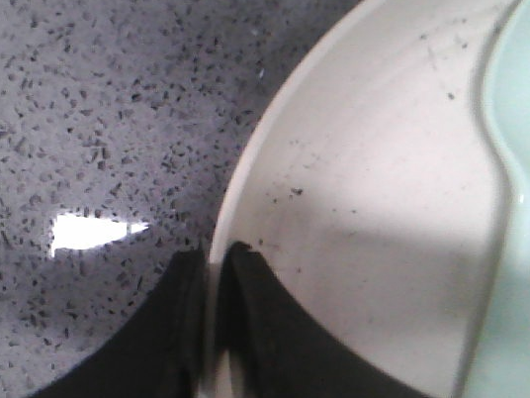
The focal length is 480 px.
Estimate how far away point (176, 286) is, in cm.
9.9
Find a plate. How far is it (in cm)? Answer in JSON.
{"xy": [368, 190], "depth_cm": 14.0}
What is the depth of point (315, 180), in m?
0.138
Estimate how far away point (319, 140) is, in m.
0.136
